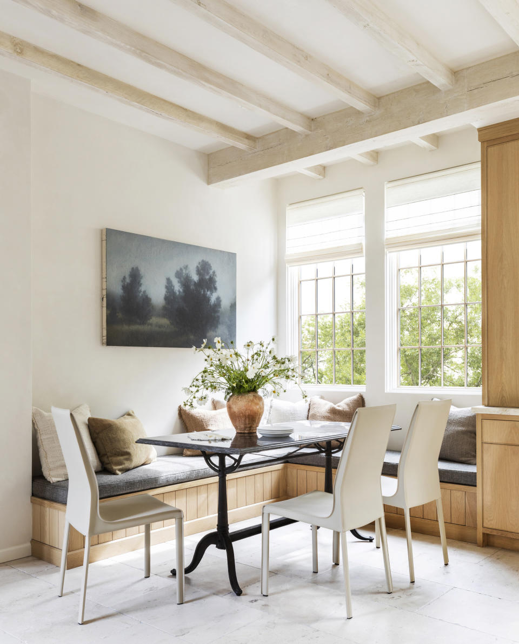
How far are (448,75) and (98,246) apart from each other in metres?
2.76

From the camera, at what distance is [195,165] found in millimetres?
5223

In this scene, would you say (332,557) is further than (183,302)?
No

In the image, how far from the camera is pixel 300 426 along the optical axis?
12.6 feet

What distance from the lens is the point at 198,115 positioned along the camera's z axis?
4.44 meters

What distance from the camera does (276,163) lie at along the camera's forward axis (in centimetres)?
476

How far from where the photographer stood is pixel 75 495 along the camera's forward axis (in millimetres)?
2887

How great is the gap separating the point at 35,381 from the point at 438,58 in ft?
11.2

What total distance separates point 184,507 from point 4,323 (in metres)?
1.74

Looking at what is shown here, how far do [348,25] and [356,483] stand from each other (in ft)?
8.32

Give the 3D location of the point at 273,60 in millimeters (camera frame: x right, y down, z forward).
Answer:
(82, -1565, 3414)

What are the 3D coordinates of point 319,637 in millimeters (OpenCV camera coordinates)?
(263, 1394, 2521)

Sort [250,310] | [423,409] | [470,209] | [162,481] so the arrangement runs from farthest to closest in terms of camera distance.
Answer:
[250,310]
[470,209]
[162,481]
[423,409]

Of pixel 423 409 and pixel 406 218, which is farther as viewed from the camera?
pixel 406 218

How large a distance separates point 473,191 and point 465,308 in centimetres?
98

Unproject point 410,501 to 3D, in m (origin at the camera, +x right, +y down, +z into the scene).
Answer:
(0.86, 1.02, 3.25)

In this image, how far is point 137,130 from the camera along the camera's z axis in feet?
15.5

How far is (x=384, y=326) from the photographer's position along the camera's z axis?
5160 mm

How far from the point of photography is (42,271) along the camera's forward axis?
13.3 ft

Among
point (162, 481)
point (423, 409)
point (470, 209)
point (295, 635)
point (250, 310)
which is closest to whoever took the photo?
point (295, 635)

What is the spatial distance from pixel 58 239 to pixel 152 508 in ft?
7.10

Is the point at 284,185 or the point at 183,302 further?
the point at 284,185

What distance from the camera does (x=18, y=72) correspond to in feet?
12.4
